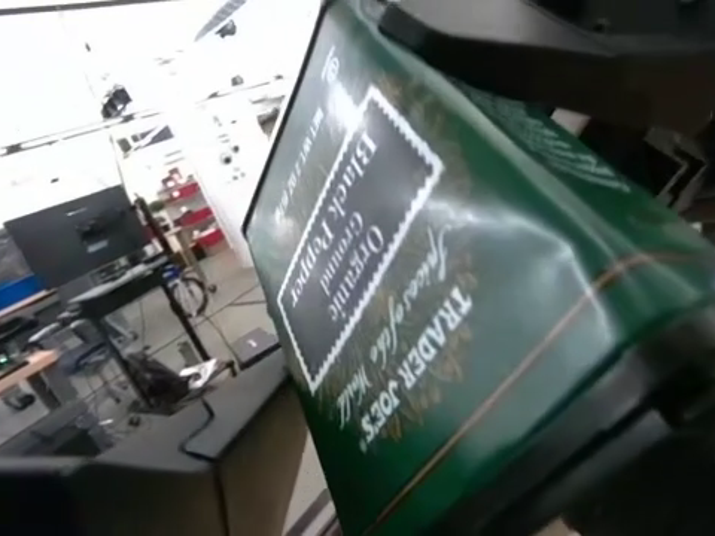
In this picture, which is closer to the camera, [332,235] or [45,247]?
[332,235]

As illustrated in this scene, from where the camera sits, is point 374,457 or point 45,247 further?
point 45,247

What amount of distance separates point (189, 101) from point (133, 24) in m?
0.707

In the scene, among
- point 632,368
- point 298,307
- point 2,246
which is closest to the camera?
point 632,368

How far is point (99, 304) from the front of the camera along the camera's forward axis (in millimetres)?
3094

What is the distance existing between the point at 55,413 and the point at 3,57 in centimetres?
263.7

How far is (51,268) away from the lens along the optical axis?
3162mm

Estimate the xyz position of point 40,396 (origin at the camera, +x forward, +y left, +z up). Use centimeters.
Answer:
(283.9, 181.9, -74.3)

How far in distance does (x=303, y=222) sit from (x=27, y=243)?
144.02 inches

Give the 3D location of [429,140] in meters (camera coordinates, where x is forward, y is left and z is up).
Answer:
(0.064, -0.010, 0.017)

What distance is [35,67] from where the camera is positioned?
3.766 m

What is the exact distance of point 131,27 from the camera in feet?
12.935

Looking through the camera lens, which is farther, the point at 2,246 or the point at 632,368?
the point at 2,246

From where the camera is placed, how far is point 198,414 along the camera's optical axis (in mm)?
71

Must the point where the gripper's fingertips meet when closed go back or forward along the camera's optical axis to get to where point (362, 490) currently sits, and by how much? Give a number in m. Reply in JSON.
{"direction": "back", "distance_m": 0.039}

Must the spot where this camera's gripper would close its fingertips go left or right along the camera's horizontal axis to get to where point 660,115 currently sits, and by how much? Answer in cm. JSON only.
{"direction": "right", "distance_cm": 5.5}

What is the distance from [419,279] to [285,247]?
0.038m

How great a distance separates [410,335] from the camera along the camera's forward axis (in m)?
0.063

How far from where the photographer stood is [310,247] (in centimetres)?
8.6

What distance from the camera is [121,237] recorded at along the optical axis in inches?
136.11

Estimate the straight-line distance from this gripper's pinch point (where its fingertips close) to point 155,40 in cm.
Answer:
473.0

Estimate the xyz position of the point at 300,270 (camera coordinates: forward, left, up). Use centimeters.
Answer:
(8.8, 1.0, 0.0)

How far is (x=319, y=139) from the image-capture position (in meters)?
0.085

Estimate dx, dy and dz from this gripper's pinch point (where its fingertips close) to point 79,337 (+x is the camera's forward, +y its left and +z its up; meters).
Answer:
(3.008, 1.768, -0.419)

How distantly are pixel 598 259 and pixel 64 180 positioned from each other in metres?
4.621

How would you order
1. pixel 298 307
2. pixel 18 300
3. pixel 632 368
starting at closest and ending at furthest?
pixel 632 368, pixel 298 307, pixel 18 300
